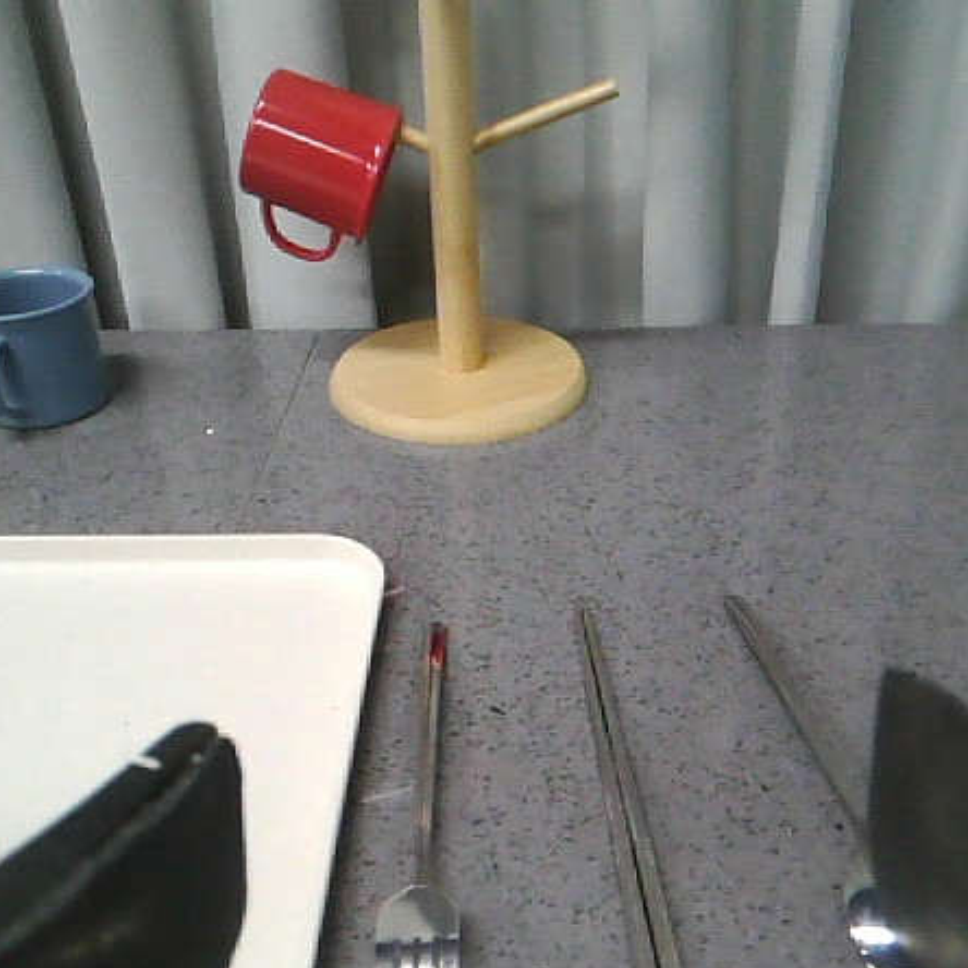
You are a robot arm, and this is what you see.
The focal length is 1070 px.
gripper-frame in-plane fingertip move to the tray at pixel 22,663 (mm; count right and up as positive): [-206, -136]
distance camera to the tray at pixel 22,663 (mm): 419
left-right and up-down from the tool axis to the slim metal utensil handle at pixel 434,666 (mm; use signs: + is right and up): [-47, -136]
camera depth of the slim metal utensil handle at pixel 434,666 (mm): 415
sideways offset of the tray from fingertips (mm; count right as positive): -206
